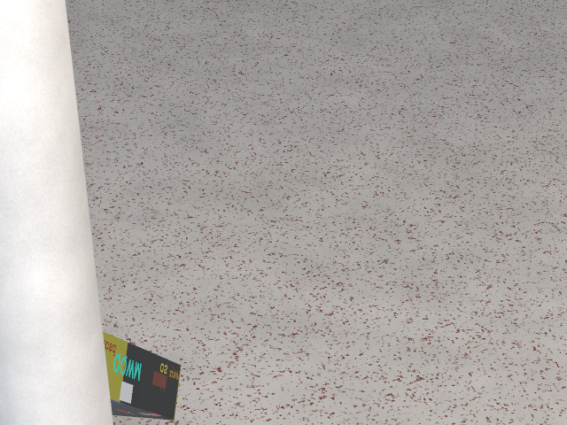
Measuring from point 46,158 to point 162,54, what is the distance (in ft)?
3.813

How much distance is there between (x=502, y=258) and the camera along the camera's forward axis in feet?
4.343

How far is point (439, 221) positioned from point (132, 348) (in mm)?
468

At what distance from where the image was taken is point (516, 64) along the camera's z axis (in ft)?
5.678

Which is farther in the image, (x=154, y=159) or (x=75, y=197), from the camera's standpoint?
(x=154, y=159)

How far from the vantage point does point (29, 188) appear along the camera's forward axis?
0.563 metres

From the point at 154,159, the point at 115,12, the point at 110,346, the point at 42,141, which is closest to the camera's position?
the point at 42,141

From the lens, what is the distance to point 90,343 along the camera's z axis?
0.601m

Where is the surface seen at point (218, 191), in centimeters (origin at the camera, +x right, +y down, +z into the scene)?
(-6.0, -1.9, 141.4)

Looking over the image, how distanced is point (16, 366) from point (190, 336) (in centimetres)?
59.8

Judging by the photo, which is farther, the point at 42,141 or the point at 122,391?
the point at 122,391

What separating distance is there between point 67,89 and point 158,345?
0.631 meters

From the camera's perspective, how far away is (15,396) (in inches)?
23.65

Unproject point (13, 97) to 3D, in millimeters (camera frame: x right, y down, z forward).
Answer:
(-96, -41, 548)

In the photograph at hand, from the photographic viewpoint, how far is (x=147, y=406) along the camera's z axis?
1011 millimetres

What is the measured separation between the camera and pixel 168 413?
1047 millimetres

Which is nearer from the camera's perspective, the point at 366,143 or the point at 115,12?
the point at 366,143

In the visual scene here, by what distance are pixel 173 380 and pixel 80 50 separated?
73.9 cm

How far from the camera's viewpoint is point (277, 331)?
120.2cm

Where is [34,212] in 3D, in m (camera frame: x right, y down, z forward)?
(-0.092, 0.000, 0.567)

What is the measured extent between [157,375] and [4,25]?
1.702 feet

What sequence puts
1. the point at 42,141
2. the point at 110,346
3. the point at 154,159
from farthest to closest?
the point at 154,159 → the point at 110,346 → the point at 42,141

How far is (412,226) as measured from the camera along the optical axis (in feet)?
4.493
